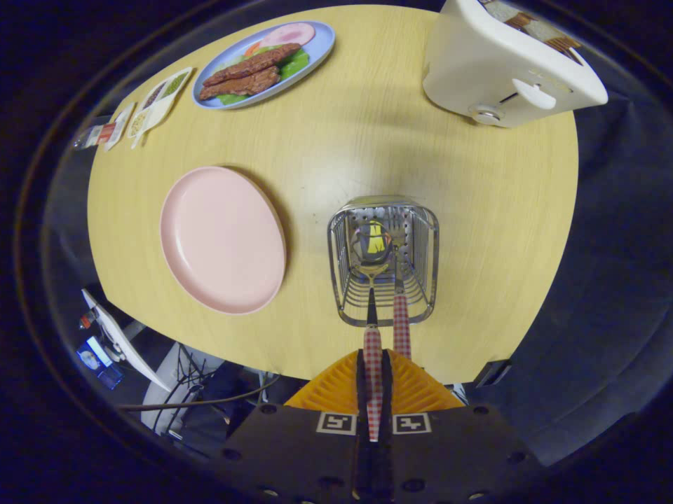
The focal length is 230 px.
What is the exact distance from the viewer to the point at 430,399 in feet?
0.233

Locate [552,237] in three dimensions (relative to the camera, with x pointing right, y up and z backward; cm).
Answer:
(29.4, 2.6, -20.3)

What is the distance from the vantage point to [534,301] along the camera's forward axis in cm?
23.6

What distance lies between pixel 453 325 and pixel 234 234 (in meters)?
0.317

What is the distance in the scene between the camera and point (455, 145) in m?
0.193

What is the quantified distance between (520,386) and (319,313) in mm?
413

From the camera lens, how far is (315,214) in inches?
9.52

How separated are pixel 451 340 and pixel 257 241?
0.996 ft

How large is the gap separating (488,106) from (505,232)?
0.561ft

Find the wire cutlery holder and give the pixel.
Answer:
(384, 260)

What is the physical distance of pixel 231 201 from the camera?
243 mm

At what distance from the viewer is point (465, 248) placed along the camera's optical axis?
0.745 ft

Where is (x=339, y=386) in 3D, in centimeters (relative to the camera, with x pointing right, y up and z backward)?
(-0.2, -7.5, -9.1)

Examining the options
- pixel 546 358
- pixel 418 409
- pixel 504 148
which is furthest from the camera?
pixel 546 358

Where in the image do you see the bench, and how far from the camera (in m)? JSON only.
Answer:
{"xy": [357, 140], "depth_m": 0.209}

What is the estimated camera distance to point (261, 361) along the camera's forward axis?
0.344 meters

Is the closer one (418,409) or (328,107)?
(418,409)

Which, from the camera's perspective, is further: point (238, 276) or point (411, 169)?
point (238, 276)

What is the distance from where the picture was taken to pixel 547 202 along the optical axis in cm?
18.9
